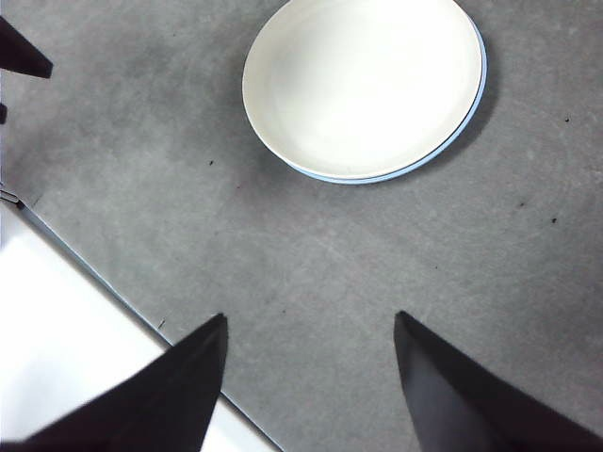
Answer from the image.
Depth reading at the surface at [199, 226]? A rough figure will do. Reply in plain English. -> The depth is 40 cm.
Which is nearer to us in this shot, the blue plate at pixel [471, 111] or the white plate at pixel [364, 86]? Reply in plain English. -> The blue plate is nearer the lens.
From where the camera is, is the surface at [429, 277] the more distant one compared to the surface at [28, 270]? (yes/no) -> No.
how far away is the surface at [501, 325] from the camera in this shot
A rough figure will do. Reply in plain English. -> That's 30 cm.
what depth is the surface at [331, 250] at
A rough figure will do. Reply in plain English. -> About 36 cm.
